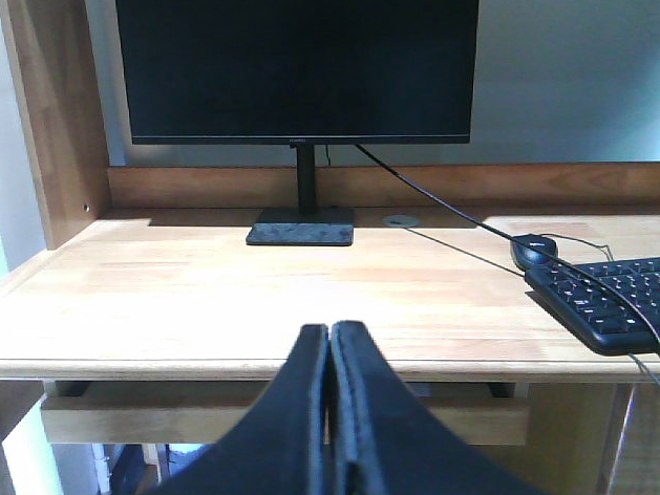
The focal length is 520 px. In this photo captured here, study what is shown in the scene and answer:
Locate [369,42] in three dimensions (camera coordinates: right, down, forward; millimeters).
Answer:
(60, -306, 769)

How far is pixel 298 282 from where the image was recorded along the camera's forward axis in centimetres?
70.2

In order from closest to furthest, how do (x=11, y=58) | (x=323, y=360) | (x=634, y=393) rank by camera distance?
(x=323, y=360)
(x=634, y=393)
(x=11, y=58)

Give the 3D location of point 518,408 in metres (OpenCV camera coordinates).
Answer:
(0.198, 0.169, 0.555)

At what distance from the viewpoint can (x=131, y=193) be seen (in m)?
1.01

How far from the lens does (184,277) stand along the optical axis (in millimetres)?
720

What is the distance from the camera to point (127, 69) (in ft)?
2.59

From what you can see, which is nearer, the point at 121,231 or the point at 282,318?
the point at 282,318

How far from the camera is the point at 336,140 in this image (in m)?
0.81

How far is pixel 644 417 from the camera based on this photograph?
22.13 inches

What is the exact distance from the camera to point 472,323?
0.60 m

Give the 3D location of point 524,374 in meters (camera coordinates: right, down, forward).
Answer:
(0.194, 0.127, 0.526)

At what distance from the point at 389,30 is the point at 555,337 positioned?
1.595 ft

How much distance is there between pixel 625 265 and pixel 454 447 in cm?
68.7

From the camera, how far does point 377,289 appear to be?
0.68 m

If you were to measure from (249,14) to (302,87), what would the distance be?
129 mm

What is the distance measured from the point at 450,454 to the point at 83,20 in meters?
1.02

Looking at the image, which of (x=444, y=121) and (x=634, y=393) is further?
(x=444, y=121)

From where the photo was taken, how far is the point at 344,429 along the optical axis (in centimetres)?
8.9

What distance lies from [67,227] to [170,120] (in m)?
0.25

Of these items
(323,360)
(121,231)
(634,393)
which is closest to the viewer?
(323,360)

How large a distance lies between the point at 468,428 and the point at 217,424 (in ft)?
0.88

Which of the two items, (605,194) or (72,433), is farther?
(605,194)
